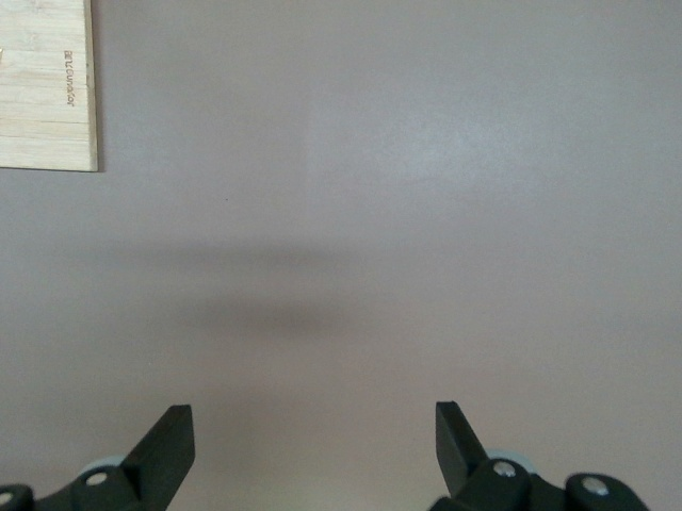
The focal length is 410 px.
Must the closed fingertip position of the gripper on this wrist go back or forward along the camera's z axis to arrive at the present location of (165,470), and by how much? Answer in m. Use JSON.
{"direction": "back", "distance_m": 0.038}

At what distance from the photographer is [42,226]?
0.597 meters

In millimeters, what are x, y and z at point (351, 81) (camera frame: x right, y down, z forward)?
(10, -232, 541)

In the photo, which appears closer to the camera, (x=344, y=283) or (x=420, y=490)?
(x=344, y=283)

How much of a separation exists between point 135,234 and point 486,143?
0.504 meters

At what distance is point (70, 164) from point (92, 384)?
333 millimetres

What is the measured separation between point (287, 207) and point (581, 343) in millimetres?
455

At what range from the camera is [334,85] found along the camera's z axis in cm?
54.3

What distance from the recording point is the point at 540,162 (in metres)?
0.542

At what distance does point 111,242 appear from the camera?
59.5 centimetres

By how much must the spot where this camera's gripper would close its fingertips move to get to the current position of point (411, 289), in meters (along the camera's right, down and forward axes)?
(0.106, -0.015, 0.416)

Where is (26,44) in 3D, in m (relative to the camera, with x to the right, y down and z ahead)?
(-0.422, -0.283, 0.544)

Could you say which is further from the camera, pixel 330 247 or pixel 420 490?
pixel 420 490

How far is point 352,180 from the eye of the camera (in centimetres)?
56.2

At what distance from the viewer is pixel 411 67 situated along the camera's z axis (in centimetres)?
53.4

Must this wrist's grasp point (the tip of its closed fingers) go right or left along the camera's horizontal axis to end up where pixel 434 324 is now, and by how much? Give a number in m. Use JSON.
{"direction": "right", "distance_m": 0.139}

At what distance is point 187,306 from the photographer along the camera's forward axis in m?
0.603

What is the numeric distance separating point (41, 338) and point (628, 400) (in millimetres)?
876

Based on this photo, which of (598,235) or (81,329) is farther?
(81,329)

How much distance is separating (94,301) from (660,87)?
0.829 m

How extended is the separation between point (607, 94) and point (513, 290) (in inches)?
11.01

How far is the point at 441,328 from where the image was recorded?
0.586 meters

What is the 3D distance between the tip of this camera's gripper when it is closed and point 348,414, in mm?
484

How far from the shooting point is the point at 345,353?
1.970 ft

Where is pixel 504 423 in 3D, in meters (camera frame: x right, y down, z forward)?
(0.237, 0.244, 0.602)
